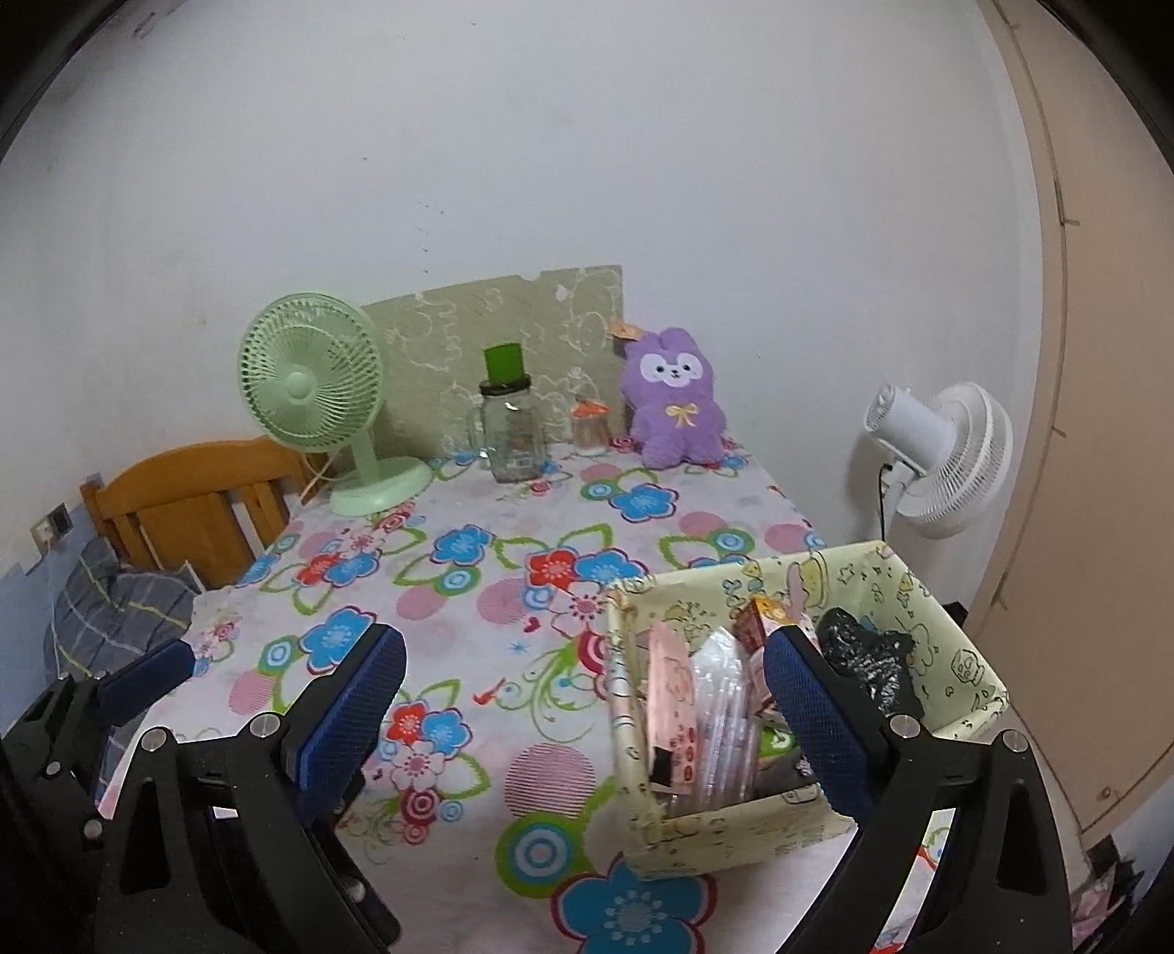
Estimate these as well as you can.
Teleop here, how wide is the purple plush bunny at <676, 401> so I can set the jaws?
13.3cm wide.
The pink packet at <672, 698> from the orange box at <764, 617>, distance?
Looks like 7.0cm.
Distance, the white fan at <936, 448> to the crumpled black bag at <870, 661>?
I'd say 57.6cm.
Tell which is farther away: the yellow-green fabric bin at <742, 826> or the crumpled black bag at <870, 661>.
The crumpled black bag is more distant.
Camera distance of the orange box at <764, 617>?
I'd say 23.4cm.
